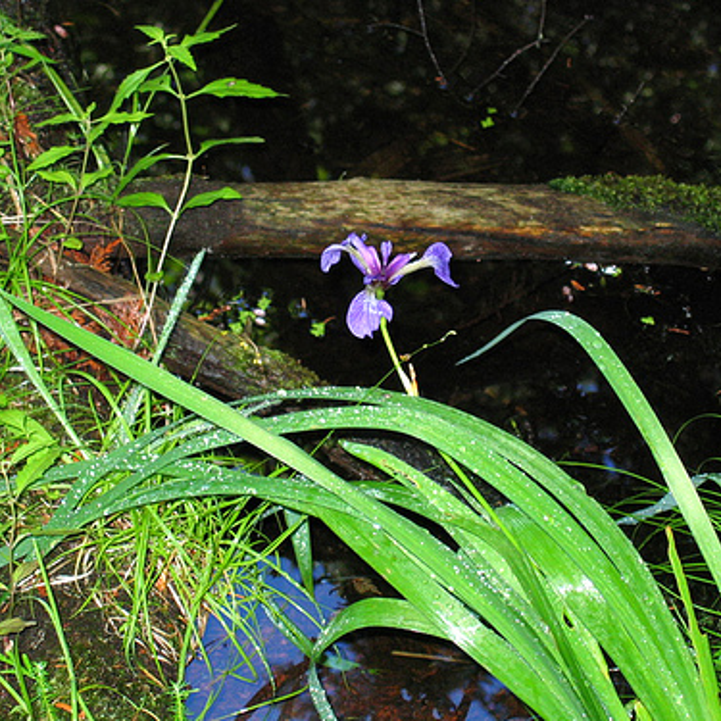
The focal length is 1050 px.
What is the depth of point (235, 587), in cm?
85.7
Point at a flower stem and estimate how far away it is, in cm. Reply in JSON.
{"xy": [397, 360], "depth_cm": 68.3}
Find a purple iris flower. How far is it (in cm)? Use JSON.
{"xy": [381, 277], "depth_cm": 72.2}
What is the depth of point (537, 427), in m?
1.076
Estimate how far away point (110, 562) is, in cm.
80.2
